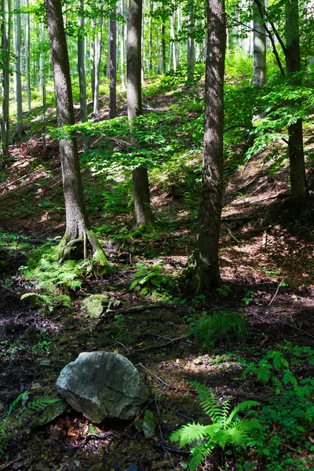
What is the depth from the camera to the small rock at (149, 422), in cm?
310.9
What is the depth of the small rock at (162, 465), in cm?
273.6
